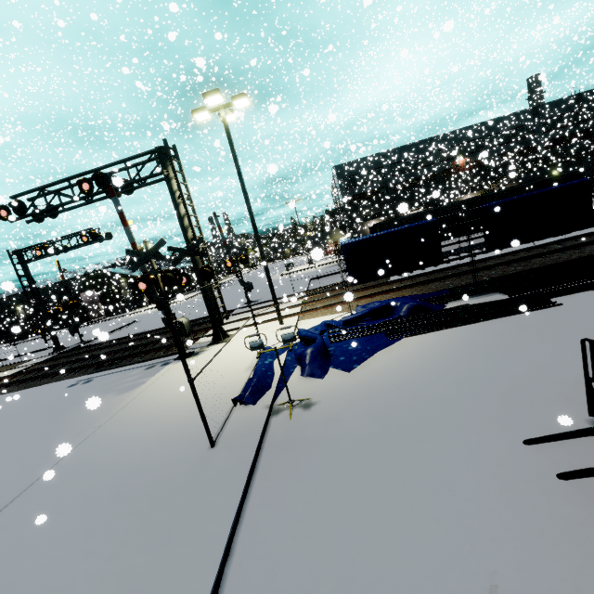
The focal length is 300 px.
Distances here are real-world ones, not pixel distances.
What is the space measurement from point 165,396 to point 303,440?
17.8 ft

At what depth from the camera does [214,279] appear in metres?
14.1

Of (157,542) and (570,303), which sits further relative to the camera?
(570,303)

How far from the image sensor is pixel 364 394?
6535mm

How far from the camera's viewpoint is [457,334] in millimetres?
8336

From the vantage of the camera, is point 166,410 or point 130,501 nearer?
point 130,501

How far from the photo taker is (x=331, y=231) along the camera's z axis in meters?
61.1

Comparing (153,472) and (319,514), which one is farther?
(153,472)

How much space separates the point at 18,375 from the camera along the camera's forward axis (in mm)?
19516

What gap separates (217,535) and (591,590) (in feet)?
12.7

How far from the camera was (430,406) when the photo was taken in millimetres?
5551

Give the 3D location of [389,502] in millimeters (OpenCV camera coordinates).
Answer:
(1204, 2680, 3871)

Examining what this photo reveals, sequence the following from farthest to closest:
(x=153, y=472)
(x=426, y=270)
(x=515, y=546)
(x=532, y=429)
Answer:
(x=426, y=270) > (x=153, y=472) > (x=532, y=429) > (x=515, y=546)

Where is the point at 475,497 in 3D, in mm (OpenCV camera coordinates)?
(2188, 2449, 3637)

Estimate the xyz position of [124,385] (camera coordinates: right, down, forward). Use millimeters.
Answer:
(-7024, 3616, 12117)

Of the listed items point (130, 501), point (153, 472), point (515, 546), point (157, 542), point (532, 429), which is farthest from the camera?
point (153, 472)

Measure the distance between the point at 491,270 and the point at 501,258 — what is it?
266cm

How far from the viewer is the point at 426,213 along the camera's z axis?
2403 centimetres

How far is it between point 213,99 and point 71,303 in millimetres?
23386

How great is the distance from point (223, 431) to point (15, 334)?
221 ft

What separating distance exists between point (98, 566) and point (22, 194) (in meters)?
15.6

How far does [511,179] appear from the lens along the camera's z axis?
42375mm

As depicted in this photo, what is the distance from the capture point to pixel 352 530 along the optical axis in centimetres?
364
